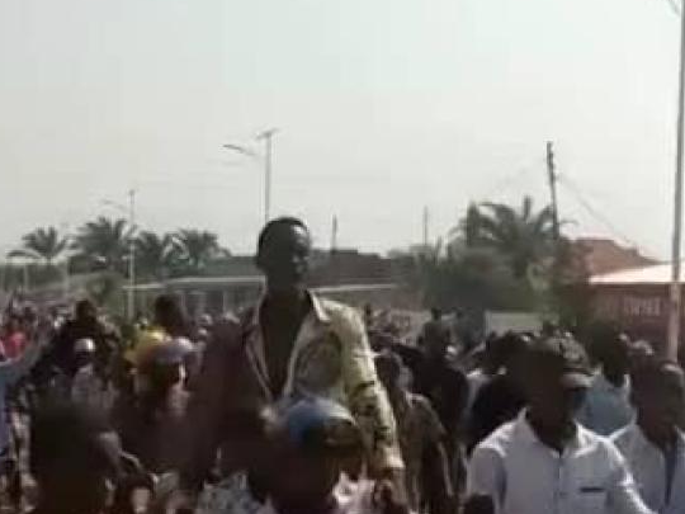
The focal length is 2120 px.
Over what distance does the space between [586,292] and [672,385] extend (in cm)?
4543

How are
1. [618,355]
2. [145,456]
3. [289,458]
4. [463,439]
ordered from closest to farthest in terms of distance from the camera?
[289,458] → [145,456] → [618,355] → [463,439]

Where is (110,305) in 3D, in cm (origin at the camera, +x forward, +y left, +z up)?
(7269, 794, -165)

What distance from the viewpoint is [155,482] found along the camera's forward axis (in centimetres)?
776

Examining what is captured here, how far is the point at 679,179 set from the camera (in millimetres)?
37166

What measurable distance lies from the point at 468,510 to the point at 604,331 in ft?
21.9

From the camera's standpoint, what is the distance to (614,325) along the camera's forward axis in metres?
12.2

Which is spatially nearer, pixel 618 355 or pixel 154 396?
pixel 154 396

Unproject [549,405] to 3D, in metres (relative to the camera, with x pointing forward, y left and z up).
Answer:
(6.39, -0.63, -0.45)

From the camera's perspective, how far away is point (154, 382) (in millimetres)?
9142

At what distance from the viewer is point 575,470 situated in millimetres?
6399

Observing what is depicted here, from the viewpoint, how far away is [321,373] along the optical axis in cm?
624

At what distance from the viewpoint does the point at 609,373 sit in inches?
424

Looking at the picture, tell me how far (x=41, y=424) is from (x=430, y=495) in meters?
8.05

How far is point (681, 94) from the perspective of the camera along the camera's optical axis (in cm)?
3651

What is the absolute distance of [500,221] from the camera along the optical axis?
253ft

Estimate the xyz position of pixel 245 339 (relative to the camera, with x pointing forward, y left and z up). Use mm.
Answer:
(6346, 291, -247)

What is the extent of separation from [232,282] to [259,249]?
7270 cm

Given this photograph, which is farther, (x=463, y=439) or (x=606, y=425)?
(x=463, y=439)

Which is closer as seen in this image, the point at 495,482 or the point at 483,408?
the point at 495,482

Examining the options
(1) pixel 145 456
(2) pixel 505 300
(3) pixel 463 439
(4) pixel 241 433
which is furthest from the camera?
(2) pixel 505 300

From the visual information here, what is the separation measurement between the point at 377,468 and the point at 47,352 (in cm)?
930

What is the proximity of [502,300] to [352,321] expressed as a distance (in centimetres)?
6141
